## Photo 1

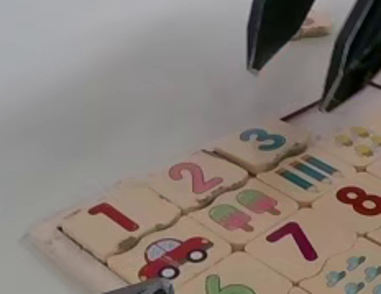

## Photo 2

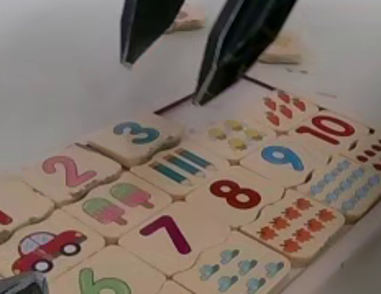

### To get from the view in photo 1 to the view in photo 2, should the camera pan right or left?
right

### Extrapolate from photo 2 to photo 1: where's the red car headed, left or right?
right

